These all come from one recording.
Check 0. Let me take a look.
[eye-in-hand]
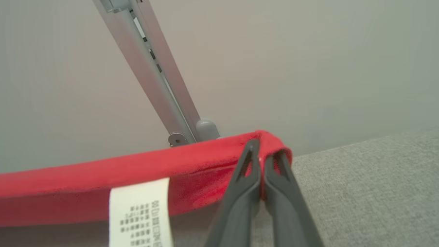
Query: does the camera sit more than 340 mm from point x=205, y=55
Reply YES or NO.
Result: YES.
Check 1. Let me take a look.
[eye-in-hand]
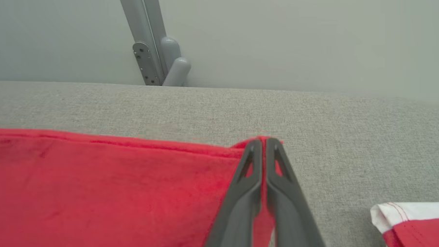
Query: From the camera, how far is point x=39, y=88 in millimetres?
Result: 298 mm from the camera.
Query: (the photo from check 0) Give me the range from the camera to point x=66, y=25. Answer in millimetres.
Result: Somewhere near 402 mm.
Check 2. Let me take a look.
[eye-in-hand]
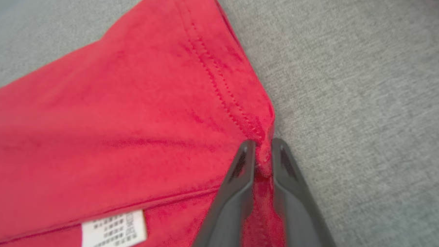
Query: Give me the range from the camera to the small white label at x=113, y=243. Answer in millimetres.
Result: Maybe 103 mm.
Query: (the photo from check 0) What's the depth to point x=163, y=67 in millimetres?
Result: Point x=163, y=67 sits about 438 mm away.
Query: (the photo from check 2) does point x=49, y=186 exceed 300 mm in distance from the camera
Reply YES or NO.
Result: NO.
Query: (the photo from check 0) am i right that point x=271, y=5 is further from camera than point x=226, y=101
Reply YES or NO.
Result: NO.
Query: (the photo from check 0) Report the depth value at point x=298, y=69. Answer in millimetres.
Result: Roughly 423 mm.
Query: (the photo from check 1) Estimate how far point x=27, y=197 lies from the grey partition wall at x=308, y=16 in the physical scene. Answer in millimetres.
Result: About 526 mm apart.
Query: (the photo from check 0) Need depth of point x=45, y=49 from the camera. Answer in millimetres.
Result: It's 424 mm away.
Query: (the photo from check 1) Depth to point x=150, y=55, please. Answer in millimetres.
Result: 592 mm.
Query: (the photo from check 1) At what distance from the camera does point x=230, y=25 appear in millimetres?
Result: Close to 527 mm.
